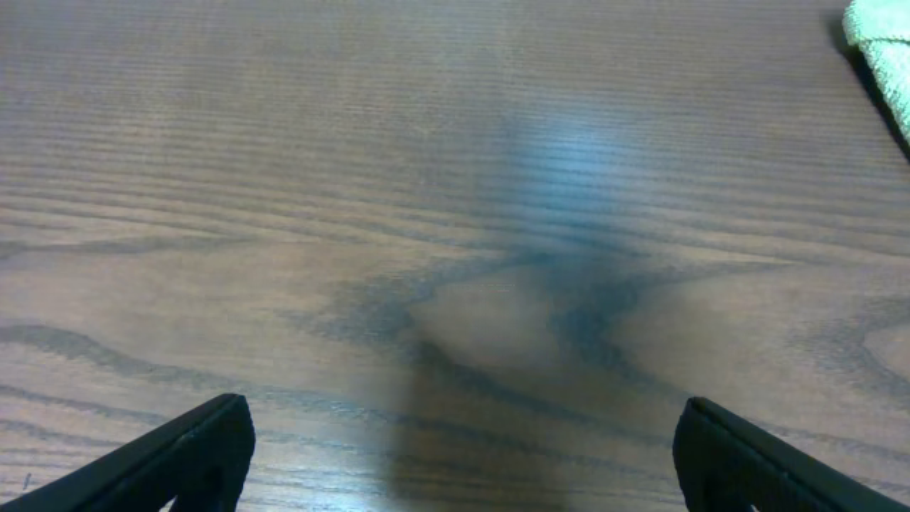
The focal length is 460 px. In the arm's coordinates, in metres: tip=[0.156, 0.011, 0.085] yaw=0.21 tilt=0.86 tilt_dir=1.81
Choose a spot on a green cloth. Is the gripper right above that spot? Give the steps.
Green cloth: at (883, 26)
Spot straight below the gripper: (462, 436)
Error right in the picture ≈ 0.234 m
Error up in the picture ≈ 0.214 m
Picture right, in the arm's axes = (cos(yaw), sin(yaw)) = (cos(0.21), sin(0.21)) = (0.978, 0.208)
Picture up, in the arm's axes = (-sin(yaw), cos(yaw)) = (-0.208, 0.978)
Move = error right × picture right + error up × picture up = 0.234 × (0.978, 0.208) + 0.214 × (-0.208, 0.978) = (0.184, 0.258) m
Goal = tip + move = (0.156, 0.011) + (0.184, 0.258) = (0.340, 0.269) m
Distance to move = √(0.184² + 0.258²) = 0.317 m
Lined up (within 0.02 m)? 0.317 ≥ 0.02, so no
